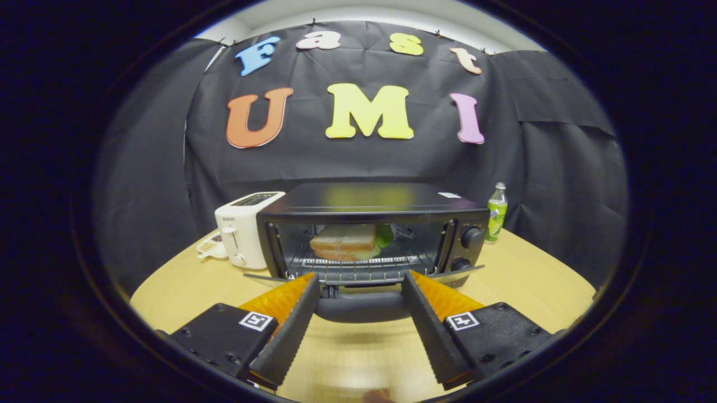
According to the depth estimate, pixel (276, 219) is 20 centimetres from the camera.
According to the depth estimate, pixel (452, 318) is 6 centimetres from the camera.
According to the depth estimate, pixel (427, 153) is 69 centimetres from the camera.
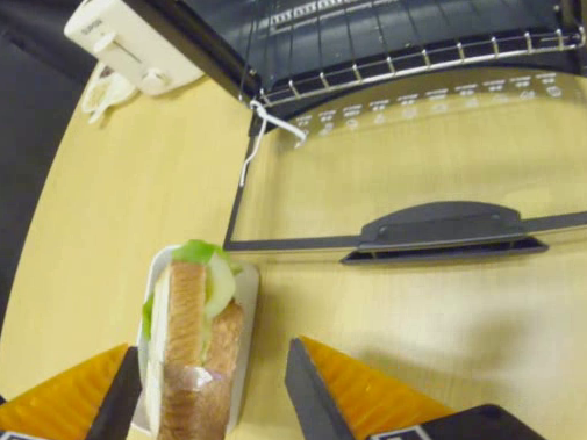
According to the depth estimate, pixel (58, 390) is 9 centimetres from the camera.
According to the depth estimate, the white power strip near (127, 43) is 30 centimetres from the camera.
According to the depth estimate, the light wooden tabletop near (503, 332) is 16 centimetres from the camera.
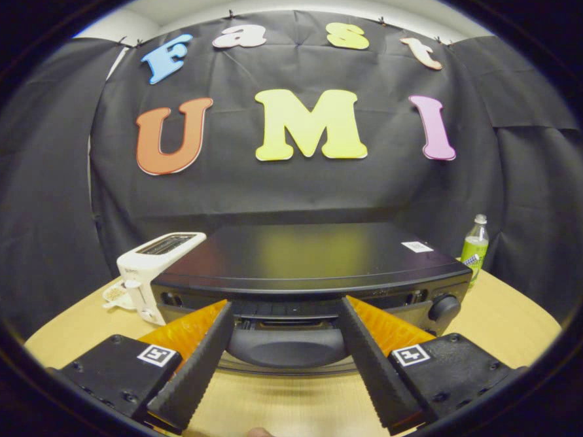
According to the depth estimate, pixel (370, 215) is 62 centimetres from the camera.
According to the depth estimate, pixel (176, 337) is 8 centimetres from the camera.
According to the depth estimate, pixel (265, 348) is 11 centimetres from the camera.
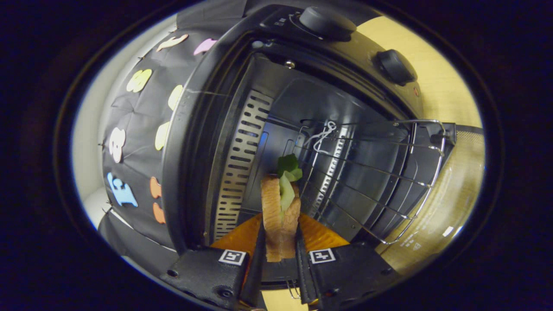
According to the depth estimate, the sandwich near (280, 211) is 11 centimetres from the camera.
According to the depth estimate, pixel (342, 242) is 7 centimetres from the camera.
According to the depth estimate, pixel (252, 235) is 9 centimetres from the camera.
